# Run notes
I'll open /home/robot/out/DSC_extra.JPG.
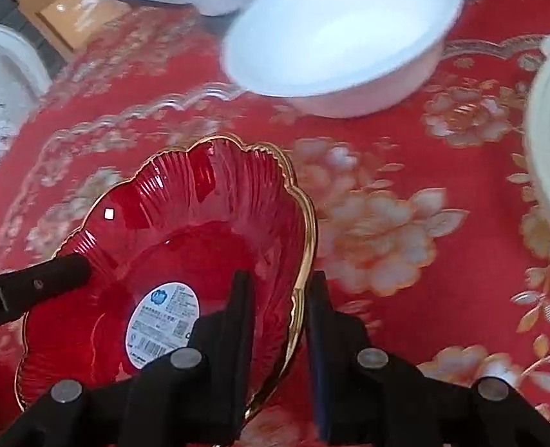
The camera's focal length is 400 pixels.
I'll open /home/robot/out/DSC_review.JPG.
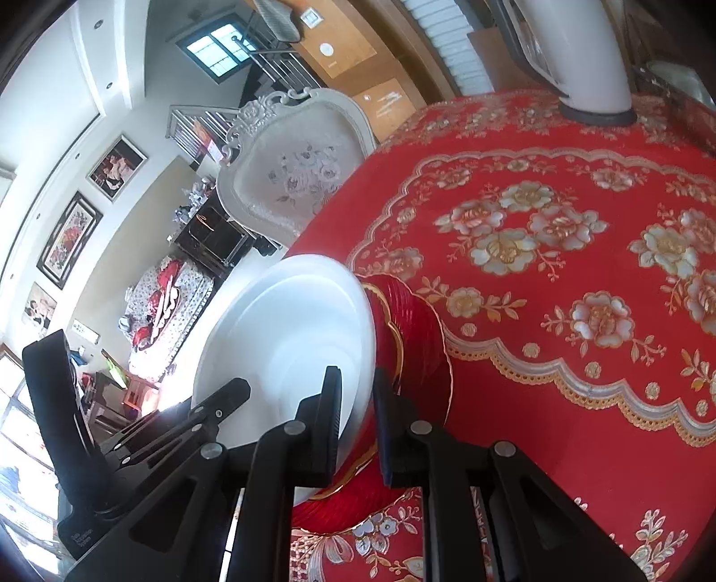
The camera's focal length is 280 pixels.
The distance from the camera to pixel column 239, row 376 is 19.3 cm.
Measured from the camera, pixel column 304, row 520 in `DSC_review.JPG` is 12.2 cm away.
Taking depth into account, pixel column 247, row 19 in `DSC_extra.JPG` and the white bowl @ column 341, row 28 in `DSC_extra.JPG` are 6.8 cm apart.
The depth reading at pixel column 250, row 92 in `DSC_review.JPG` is 315.3 cm.
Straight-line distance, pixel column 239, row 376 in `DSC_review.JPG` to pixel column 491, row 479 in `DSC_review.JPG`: 18.3 cm.
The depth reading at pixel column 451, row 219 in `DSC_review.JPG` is 26.9 cm.
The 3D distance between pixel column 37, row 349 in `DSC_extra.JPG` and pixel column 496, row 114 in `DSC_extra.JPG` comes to 26.4 cm.
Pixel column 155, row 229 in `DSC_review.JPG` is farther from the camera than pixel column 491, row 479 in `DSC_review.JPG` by 288.7 cm.
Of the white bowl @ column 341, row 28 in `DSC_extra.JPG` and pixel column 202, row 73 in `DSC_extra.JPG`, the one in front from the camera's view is the white bowl @ column 341, row 28 in `DSC_extra.JPG`.
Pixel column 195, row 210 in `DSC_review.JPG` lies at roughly 280.7 cm from the camera.
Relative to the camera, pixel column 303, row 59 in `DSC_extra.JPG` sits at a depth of 26.0 cm.
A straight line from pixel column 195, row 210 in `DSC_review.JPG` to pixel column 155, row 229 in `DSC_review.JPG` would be 80.5 cm long.
